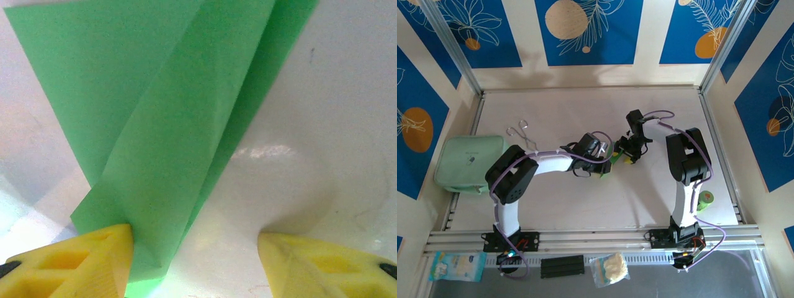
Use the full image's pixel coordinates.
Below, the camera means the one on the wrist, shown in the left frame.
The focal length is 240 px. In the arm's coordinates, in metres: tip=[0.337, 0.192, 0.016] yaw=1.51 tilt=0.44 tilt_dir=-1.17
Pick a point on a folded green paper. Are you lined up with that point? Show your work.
Folded green paper: at (155, 124)
Going straight down, the gripper lands at: (206, 225)
Error right in the picture ≈ -0.016 m
Error up in the picture ≈ 0.046 m
Picture right, in the arm's axes = (cos(yaw), sin(yaw)) = (cos(1.51), sin(1.51)) = (0.061, 0.998)
Picture up, in the arm's axes = (-sin(yaw), cos(yaw)) = (-0.998, 0.061)
Move = error right × picture right + error up × picture up = -0.016 × (0.061, 0.998) + 0.046 × (-0.998, 0.061) = (-0.047, -0.013) m
Target = tip + move = (0.337, 0.192) + (-0.047, -0.013) = (0.290, 0.179) m
Distance to move = √((-0.047)² + (-0.013)²) = 0.049 m
Lined up (within 0.02 m)? 0.049 ≥ 0.02, so no
